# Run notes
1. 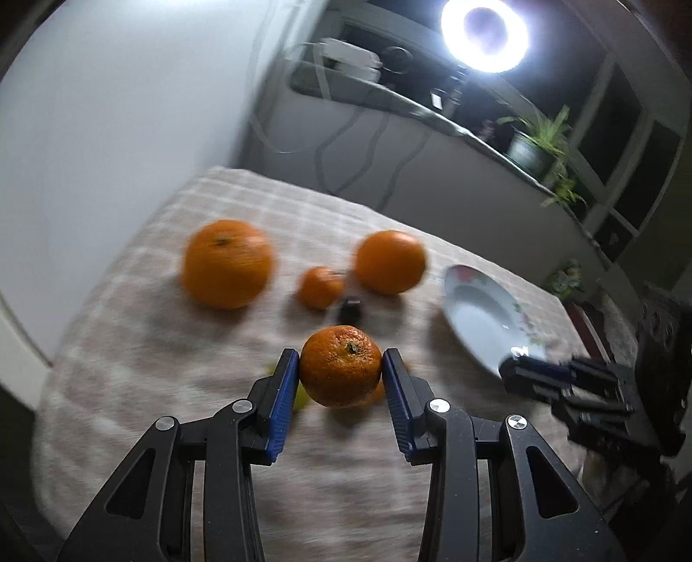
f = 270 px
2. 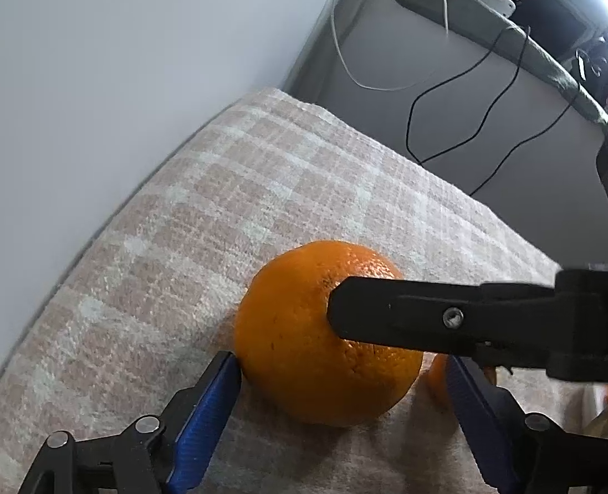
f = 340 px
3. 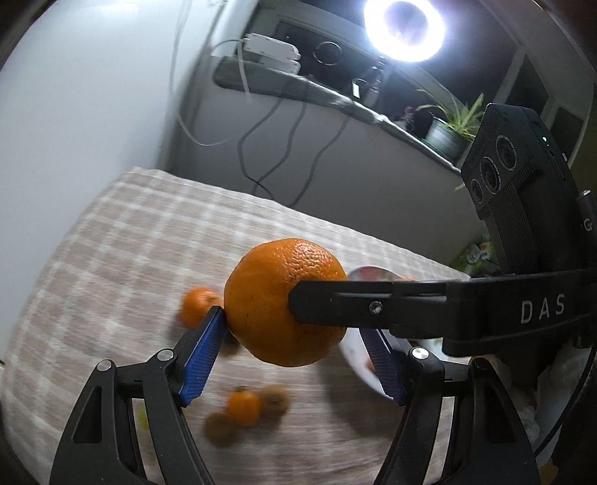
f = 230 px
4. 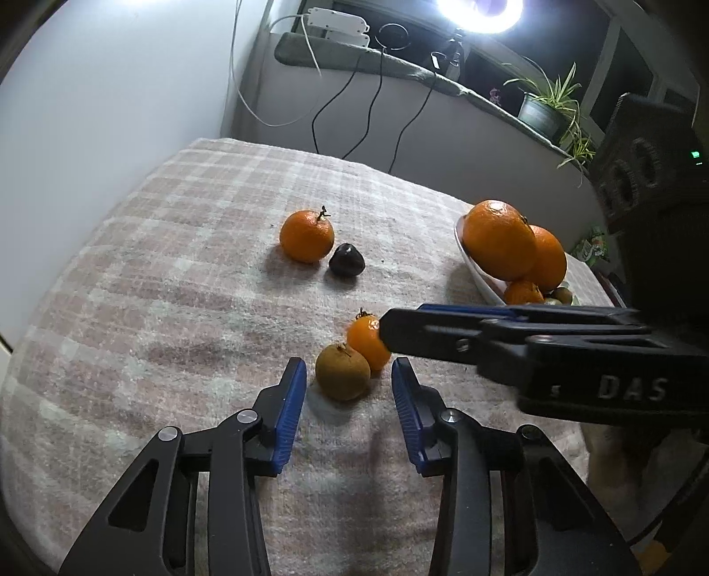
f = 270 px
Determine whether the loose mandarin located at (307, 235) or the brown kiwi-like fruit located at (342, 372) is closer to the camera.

the brown kiwi-like fruit

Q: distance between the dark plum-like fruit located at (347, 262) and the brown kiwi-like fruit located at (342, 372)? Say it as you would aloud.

nine centimetres

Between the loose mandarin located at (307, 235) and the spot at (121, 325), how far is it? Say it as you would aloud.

thirteen centimetres

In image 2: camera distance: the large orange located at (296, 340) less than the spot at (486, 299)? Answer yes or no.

no

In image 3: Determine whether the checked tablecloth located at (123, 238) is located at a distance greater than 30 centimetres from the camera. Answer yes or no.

no

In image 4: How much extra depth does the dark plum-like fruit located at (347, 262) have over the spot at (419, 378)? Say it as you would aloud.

four centimetres

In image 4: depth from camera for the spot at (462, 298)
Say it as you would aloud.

twenty-one centimetres

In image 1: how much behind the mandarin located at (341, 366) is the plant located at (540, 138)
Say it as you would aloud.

forty-five centimetres

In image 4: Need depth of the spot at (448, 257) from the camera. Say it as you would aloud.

twenty-five centimetres

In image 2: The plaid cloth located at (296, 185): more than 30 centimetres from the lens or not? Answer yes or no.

no

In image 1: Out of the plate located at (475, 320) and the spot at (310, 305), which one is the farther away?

the plate located at (475, 320)

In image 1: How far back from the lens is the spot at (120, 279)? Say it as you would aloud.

seventeen centimetres

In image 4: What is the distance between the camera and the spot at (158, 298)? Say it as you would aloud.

thirteen centimetres

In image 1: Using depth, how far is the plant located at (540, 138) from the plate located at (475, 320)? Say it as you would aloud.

seventy-three centimetres

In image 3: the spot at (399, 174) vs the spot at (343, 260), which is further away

the spot at (399, 174)

